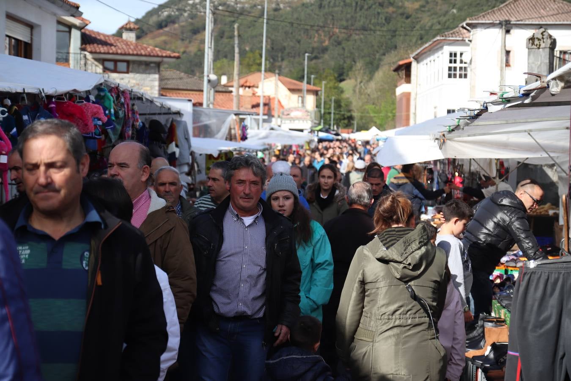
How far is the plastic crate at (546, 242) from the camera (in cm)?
1122.7
